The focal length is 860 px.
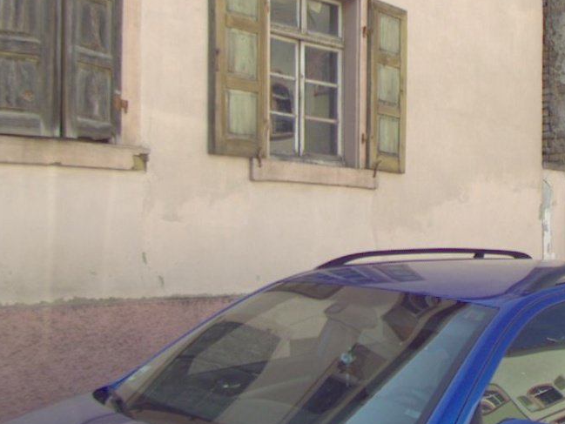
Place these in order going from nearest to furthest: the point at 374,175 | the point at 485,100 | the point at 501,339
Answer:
the point at 501,339 → the point at 374,175 → the point at 485,100

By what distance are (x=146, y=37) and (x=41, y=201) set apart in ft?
4.18

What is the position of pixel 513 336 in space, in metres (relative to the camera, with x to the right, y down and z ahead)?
(1.20, 0.62, 4.37)

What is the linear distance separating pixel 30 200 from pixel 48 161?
0.25m

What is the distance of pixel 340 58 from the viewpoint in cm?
730

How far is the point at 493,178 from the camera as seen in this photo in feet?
27.6

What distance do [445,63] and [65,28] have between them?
12.6ft

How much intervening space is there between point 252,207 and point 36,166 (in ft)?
5.46

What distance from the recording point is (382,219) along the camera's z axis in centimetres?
734

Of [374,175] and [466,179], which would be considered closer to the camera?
[374,175]

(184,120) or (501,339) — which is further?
(184,120)

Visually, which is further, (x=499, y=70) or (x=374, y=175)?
(x=499, y=70)

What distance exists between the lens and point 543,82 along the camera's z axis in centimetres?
908

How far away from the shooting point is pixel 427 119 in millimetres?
7736

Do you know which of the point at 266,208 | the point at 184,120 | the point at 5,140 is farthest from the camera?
the point at 266,208

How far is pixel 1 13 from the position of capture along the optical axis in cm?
514

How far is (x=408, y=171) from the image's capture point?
24.9ft

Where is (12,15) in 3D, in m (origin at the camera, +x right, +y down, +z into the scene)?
(-1.53, -1.08, 5.18)

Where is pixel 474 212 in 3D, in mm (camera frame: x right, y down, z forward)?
(1864, -3, 8196)

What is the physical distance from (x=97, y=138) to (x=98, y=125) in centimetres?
24

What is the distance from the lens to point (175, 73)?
236 inches

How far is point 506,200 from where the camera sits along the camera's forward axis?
8549 mm

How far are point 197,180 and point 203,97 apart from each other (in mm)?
554
